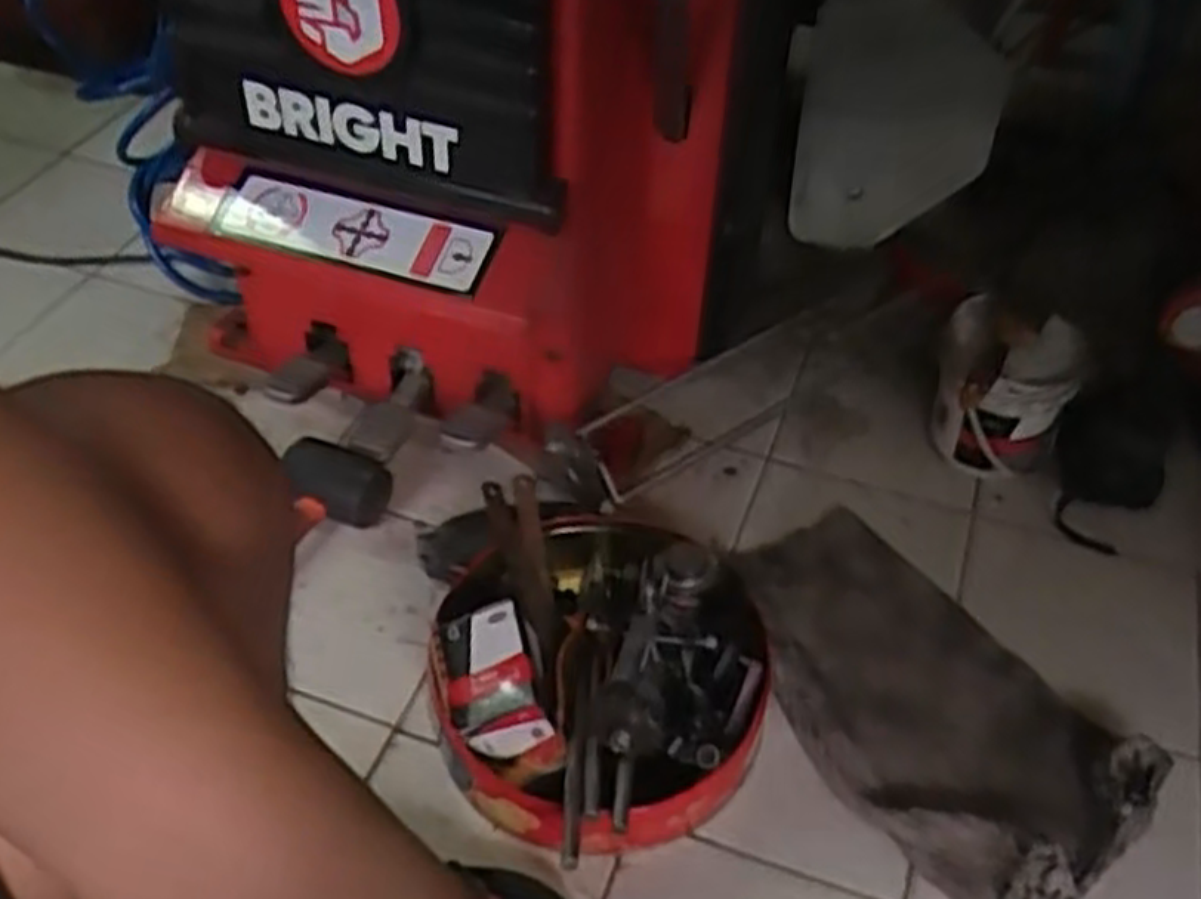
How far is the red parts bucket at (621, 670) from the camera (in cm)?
85.2
